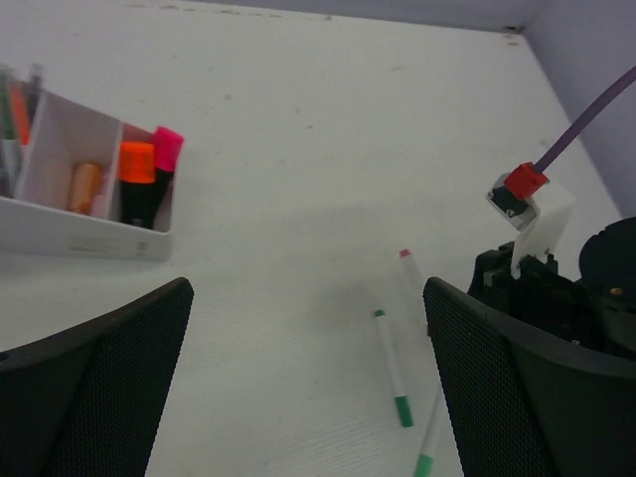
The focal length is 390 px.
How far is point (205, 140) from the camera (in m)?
0.446
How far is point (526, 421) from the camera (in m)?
0.079
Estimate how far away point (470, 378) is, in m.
0.105
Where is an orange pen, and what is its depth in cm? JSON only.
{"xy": [18, 106], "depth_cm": 27.8}
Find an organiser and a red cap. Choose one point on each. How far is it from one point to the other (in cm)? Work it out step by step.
Organiser: pixel (72, 134), depth ≈ 33.1 cm
Red cap: pixel (166, 141), depth ≈ 33.4 cm
Gap across the image ≈ 8.1 cm
Depth gap = 33.4 − 33.1 = 0.3 cm
Distance = √(gap across the image² + depth gap²) = √(8.1² + 0.3²) = 8.1 cm
